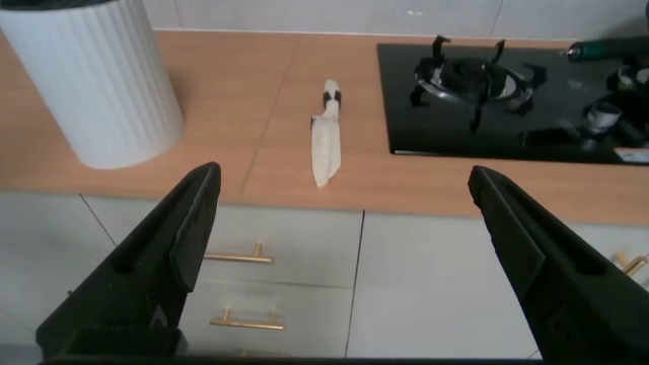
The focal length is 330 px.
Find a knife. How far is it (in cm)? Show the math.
Location: (325, 142)
Endpoints: (311, 133), (340, 134)
Size in pixels = sqrt((340 - 311)^2 + (134 - 133)^2) = 29 px
Actual size: about 4.2 cm
Distance = focal length * actual size / size in pixels = 330 * 4.2 / 29 = 47.8 cm
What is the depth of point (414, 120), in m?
0.533
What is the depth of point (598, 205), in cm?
41.3
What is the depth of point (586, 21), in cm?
78.9
